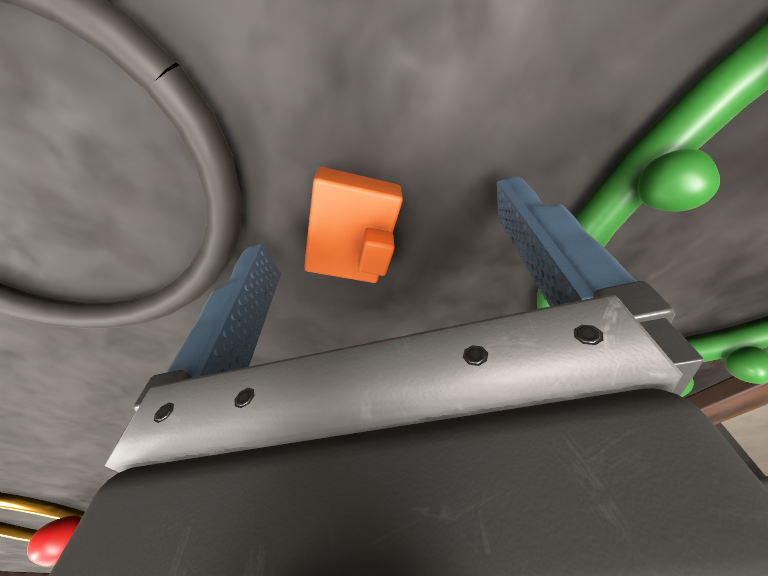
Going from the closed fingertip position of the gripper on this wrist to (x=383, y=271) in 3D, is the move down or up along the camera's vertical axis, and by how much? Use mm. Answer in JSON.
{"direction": "down", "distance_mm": 19}

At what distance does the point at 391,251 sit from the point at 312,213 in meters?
0.040

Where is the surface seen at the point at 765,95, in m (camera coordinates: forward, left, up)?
(0.133, -0.159, 0.080)

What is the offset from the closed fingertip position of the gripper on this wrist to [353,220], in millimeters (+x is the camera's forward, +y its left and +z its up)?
(-4, 11, 5)

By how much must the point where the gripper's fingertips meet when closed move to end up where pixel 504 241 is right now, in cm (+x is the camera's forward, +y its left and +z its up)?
(2.5, -7.0, -0.1)

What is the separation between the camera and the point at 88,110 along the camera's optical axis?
13.0 cm

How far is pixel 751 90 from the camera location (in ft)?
0.374

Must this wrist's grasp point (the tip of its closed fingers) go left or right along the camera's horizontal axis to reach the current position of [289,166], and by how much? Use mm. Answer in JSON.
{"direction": "left", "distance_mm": 41}

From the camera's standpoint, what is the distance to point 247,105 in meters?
0.130

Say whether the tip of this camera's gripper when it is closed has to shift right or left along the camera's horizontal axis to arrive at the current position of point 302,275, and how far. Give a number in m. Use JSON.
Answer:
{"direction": "left", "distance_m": 0.046}

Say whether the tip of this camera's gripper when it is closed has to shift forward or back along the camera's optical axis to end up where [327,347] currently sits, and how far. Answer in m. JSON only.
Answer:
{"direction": "forward", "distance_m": 0.083}

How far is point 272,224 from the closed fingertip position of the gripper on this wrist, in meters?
0.058

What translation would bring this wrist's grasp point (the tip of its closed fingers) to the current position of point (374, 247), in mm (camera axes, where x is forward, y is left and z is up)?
(-10, 1, -9)

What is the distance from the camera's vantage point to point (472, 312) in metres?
0.215

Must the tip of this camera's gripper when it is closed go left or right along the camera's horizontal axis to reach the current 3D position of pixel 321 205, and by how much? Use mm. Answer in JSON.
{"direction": "left", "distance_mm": 25}

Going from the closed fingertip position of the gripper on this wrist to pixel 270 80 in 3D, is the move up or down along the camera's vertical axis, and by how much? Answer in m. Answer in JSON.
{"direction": "up", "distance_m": 0.054}

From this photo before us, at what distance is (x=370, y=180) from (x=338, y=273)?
0.050 metres

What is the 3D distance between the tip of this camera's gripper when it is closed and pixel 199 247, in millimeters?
94

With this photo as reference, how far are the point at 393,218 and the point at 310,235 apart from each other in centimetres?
4.1

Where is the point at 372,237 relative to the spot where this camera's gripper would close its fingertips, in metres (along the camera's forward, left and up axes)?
(-0.009, 0.002, -0.004)
